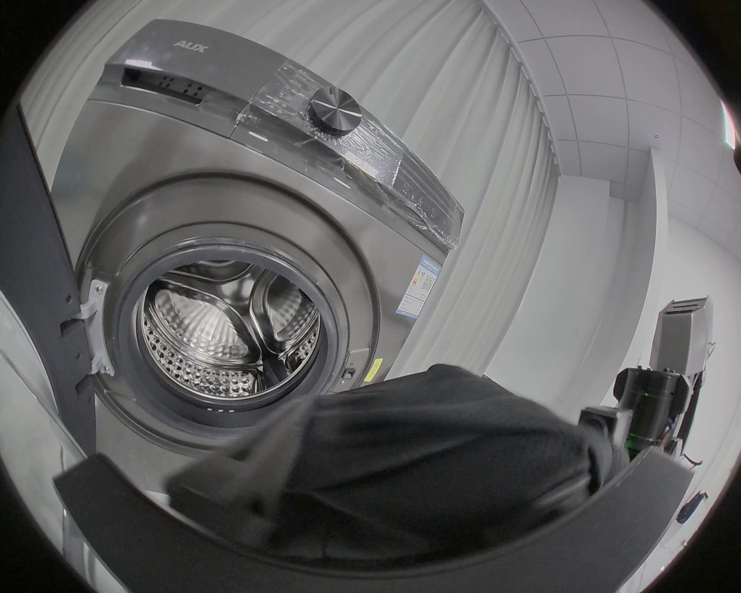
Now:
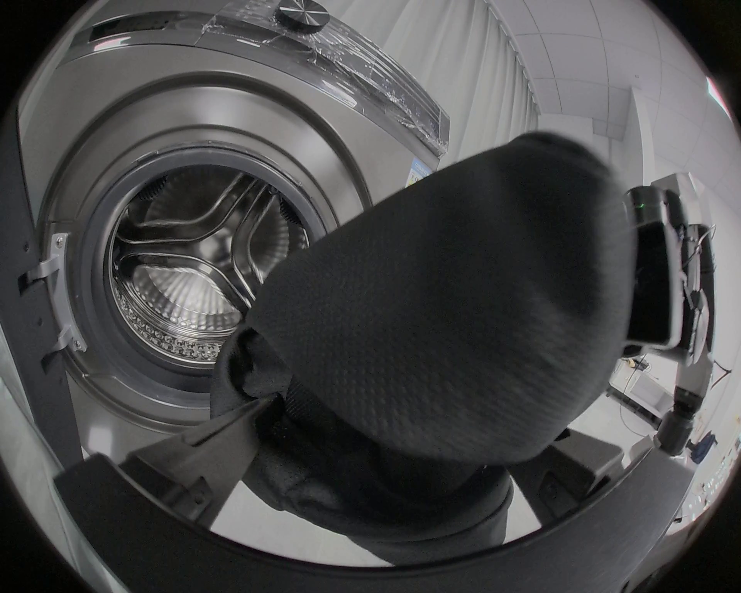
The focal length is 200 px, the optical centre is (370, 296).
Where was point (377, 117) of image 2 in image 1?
[393, 222]
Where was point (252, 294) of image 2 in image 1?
[261, 336]
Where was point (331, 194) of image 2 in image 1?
[343, 289]
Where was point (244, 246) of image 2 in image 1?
[262, 290]
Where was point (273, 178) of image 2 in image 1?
[296, 278]
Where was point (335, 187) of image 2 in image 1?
[347, 284]
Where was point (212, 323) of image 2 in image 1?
[220, 350]
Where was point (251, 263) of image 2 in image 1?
[265, 305]
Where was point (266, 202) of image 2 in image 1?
hidden
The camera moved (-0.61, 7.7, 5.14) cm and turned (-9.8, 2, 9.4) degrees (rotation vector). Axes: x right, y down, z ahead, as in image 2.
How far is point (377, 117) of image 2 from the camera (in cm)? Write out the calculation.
Same point in image 1: (393, 222)
Lens distortion: too large to triangulate
Depth by eye ≈ 20.7 cm
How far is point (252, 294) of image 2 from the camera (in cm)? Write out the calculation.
Same point in image 1: (261, 336)
Lens distortion: too large to triangulate
Depth by eye ≈ 49.4 cm
